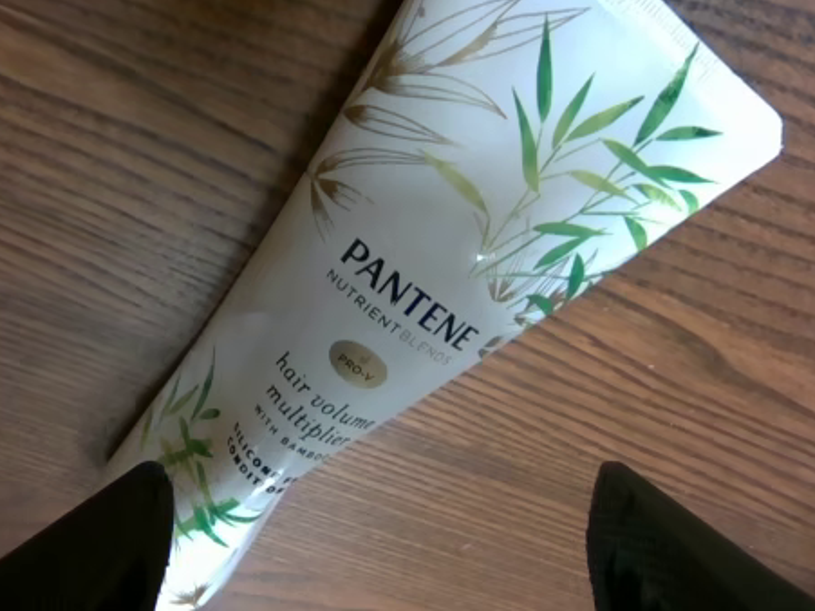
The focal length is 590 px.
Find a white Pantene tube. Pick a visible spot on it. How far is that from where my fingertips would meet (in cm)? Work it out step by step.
Where the fingertips would meet: at (362, 494), depth ≈ 9.5 cm
White Pantene tube: at (544, 129), depth ≈ 10.8 cm
Ahead = object depth - fingertip depth = 10.8 - 9.5 = 1.3 cm
Right of the fingertips ≈ 3.3 cm
Down from the fingertips ≈ -6.3 cm
Total distance = sqrt(ahead^2 + right^2 + down^2) = sqrt(1.3^2 + 3.3^2 + (-6.3)^2) = 7.2 cm
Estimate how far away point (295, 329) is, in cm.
11.9
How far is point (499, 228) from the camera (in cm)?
11.0
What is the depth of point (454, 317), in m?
0.114
